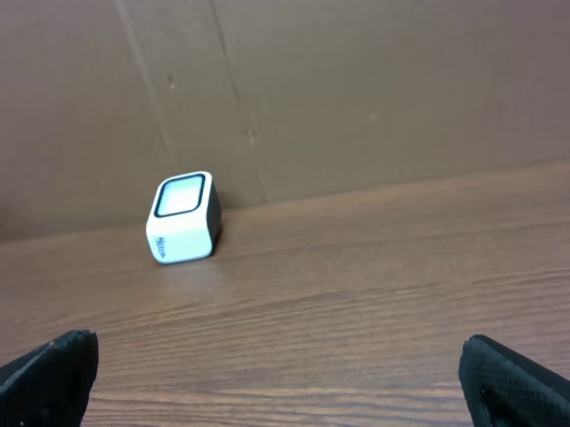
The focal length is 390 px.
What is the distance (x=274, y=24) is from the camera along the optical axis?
53.7 centimetres

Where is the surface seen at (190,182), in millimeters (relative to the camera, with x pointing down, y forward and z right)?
(-47, 576, -142)

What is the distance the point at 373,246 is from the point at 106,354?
321 mm

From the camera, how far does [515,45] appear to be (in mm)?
501

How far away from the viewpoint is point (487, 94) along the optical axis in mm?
532

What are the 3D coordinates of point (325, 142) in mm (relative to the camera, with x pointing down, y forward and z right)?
(-110, 600, 63)

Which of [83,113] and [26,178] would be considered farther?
[26,178]

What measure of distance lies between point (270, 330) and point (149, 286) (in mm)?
207

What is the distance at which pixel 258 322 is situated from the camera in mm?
392

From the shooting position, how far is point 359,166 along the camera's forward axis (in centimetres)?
60.9

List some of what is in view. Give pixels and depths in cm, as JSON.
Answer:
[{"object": "scanner", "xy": [184, 216], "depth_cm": 52.5}, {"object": "brown cardboard wall", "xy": [377, 83], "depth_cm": 54.9}]

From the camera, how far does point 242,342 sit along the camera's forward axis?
14.56 inches

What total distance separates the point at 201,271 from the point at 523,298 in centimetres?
36.2

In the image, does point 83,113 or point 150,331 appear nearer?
point 150,331

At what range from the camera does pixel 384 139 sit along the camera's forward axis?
583 mm

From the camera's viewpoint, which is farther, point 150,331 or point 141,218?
point 141,218

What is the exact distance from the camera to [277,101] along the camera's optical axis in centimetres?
58.4

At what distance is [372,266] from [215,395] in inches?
8.38
